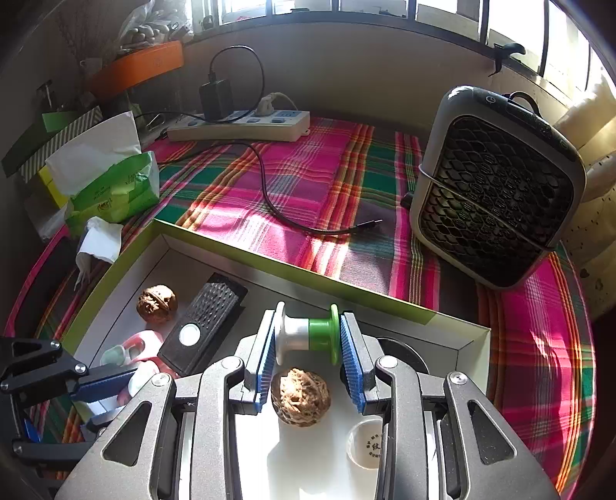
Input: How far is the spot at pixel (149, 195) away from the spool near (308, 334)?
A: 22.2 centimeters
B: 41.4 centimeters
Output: A
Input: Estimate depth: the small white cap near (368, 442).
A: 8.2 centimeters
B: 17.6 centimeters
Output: A
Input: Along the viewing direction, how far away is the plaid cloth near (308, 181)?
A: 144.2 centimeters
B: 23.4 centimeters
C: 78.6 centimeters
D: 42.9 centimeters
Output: B
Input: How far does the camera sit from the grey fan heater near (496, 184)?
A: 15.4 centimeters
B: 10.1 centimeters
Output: B
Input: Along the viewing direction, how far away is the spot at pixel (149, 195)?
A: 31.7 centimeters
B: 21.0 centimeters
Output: B
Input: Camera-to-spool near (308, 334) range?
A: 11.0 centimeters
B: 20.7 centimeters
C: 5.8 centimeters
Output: A
